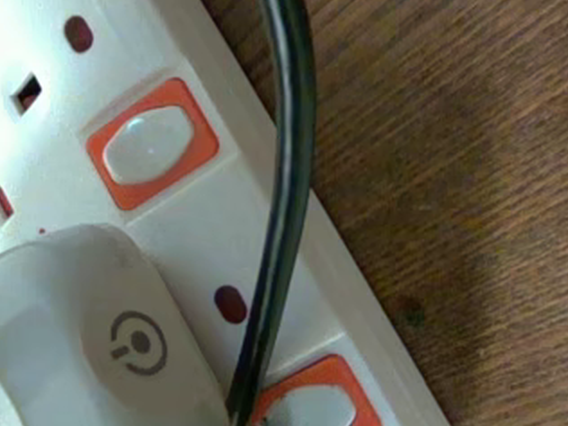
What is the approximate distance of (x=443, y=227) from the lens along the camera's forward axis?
0.341 ft

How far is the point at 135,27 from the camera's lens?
10.3 cm

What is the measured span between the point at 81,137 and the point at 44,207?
1.8 centimetres

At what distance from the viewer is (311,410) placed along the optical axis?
95mm

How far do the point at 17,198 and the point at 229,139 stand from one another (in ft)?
0.168

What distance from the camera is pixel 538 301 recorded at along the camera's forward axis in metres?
0.099

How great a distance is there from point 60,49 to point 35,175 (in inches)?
0.98

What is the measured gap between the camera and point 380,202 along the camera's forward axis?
4.27 inches

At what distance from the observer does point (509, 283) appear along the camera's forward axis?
0.330 feet

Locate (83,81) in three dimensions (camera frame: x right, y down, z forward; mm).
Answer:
(-36, -24, 106)

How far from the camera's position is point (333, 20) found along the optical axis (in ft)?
0.354

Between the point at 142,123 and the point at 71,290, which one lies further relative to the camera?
the point at 142,123

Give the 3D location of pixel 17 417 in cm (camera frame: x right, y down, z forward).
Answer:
(-3.4, 2.6, 7.3)

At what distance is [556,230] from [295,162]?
1.83 inches

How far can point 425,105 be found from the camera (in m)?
0.103

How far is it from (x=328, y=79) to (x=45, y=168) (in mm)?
57

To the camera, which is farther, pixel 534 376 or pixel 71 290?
pixel 534 376

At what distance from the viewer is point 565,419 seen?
3.91 inches

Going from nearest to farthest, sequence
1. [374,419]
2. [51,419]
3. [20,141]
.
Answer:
[51,419] → [374,419] → [20,141]

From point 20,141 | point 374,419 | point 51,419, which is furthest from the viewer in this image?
point 20,141

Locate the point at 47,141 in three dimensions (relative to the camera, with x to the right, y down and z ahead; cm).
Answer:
(-4.5, -1.4, 11.2)

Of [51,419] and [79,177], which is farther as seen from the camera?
[79,177]

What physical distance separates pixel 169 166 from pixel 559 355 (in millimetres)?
74
